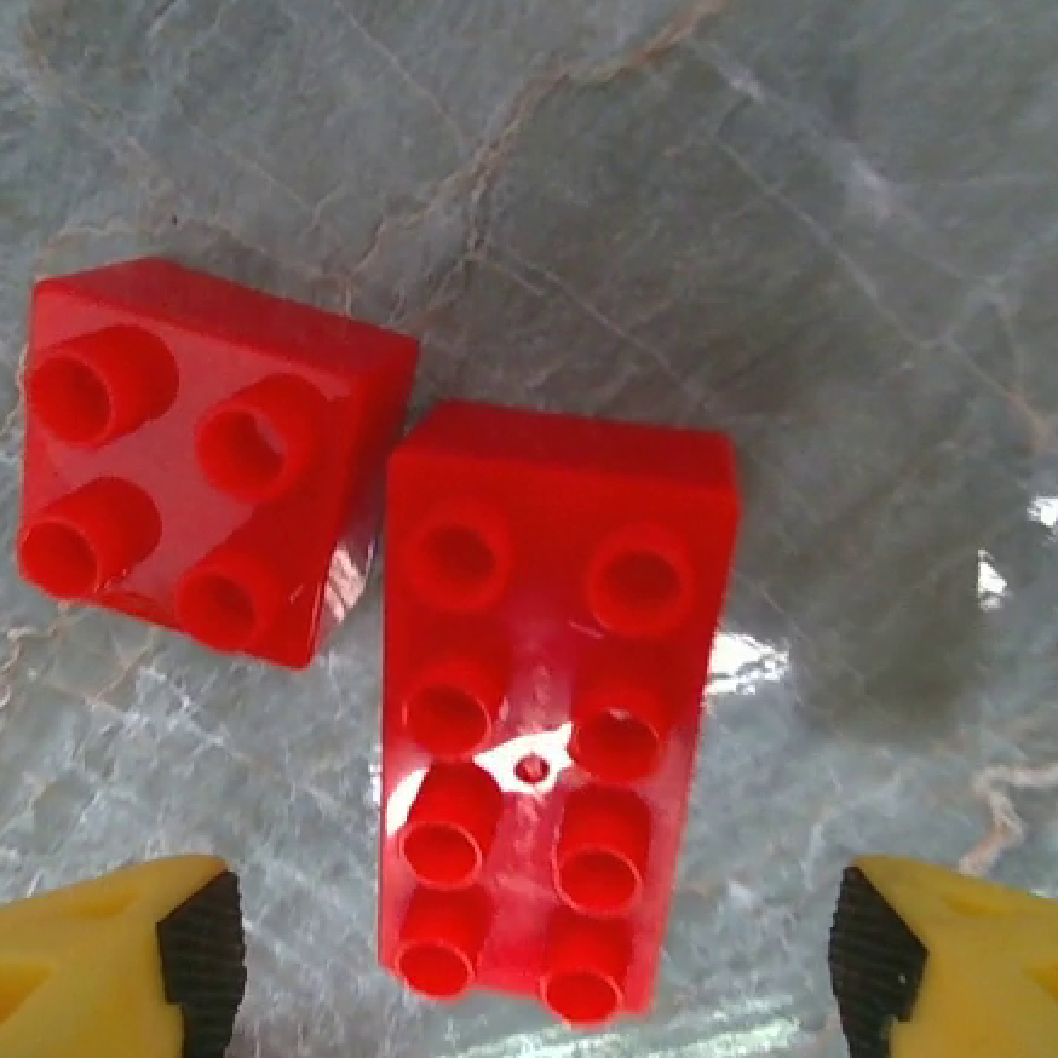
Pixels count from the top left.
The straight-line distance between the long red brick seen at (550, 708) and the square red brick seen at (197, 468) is 1.6 in.
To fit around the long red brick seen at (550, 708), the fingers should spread 1.2 in.
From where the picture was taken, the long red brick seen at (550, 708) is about 3.6 in away.
